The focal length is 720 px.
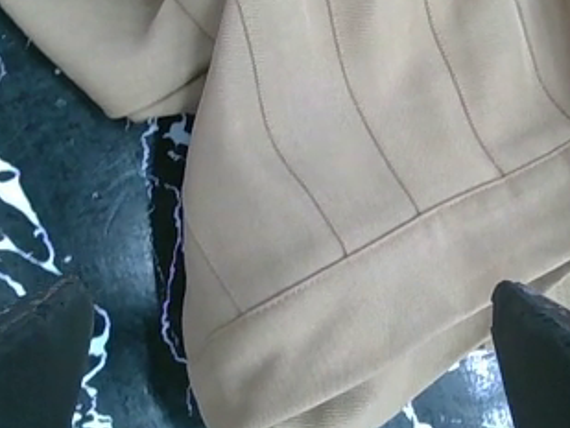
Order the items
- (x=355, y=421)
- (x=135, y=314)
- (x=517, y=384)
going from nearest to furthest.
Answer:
(x=517, y=384) → (x=355, y=421) → (x=135, y=314)

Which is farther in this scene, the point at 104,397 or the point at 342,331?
the point at 104,397

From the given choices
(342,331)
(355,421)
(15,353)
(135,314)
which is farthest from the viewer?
(135,314)

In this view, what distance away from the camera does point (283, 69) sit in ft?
0.811

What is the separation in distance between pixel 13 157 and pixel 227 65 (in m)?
0.089

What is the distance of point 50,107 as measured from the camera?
0.887ft

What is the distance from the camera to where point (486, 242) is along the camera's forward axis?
25.8 cm

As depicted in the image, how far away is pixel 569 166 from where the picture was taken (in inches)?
10.58

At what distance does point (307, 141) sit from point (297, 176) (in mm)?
13

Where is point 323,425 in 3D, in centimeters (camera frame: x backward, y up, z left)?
(-25.2, -7.4, -1.4)

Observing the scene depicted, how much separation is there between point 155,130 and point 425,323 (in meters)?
0.126

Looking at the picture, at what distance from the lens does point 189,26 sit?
250 millimetres

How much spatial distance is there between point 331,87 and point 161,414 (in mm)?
138

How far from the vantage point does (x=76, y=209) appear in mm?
271

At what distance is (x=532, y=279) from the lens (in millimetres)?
257

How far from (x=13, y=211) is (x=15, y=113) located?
1.42 inches

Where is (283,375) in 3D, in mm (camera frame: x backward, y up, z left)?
(-227, -51, 0)

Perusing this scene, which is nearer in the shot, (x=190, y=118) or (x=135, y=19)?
(x=135, y=19)

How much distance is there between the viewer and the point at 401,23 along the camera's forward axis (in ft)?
0.839

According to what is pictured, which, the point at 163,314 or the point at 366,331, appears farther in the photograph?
the point at 163,314

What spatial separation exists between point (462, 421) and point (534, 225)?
0.340ft

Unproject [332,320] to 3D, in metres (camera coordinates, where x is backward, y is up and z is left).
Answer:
(-0.233, -0.034, -0.016)

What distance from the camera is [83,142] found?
27.3 centimetres
